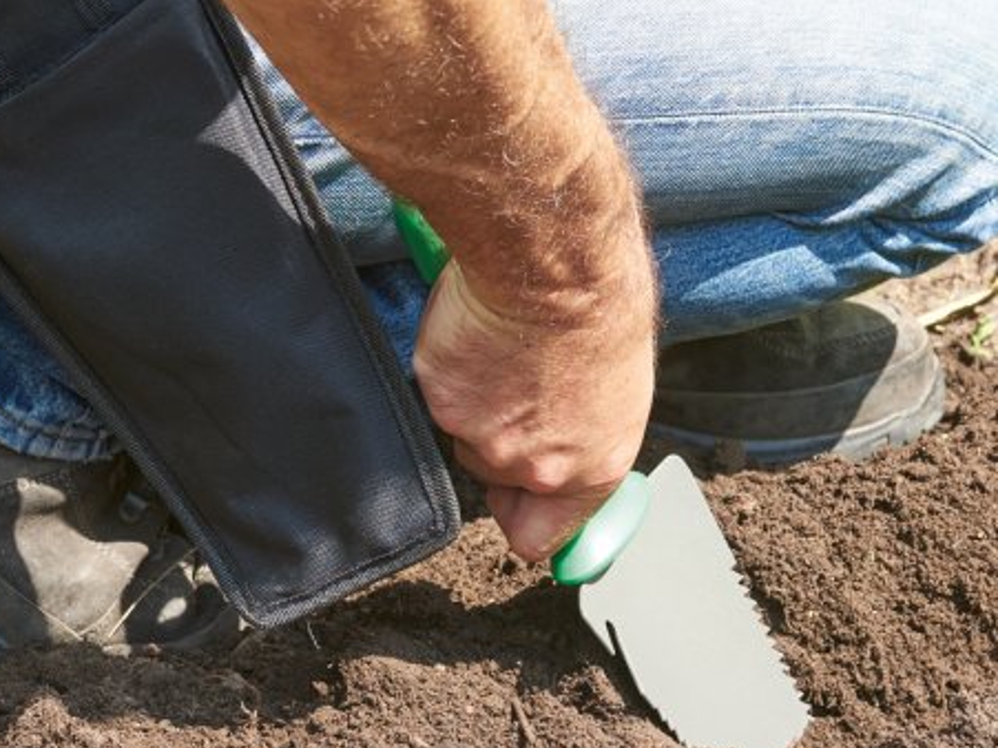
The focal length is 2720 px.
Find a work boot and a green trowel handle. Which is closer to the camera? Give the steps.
Work boot: at (802, 386), depth ~ 115.9 cm
Green trowel handle: at (625, 496), depth ~ 100.5 cm
Compare the depths: 100.5 < 115.9
Closer: green trowel handle
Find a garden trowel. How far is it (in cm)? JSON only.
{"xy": [667, 598], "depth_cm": 103.5}
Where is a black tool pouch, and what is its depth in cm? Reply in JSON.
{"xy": [158, 231], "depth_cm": 94.9}
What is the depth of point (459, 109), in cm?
82.4
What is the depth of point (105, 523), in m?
1.086
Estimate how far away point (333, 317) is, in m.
0.971
